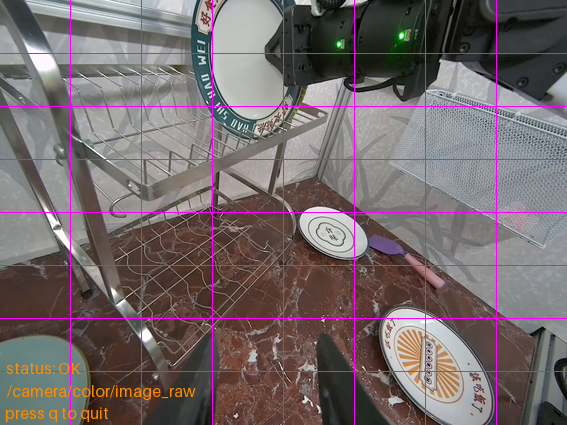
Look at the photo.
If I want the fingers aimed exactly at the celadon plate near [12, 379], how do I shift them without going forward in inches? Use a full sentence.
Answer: Along its own axes, the gripper should go toward the celadon plate near [12, 379] by 13.3 inches left and 9.3 inches down.
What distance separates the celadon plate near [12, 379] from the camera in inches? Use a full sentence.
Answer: The camera sees the celadon plate near [12, 379] at a depth of 12.3 inches.
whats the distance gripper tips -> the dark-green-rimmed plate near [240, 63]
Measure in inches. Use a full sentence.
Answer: The gap between the jaw tips and the dark-green-rimmed plate near [240, 63] is about 12.4 inches.
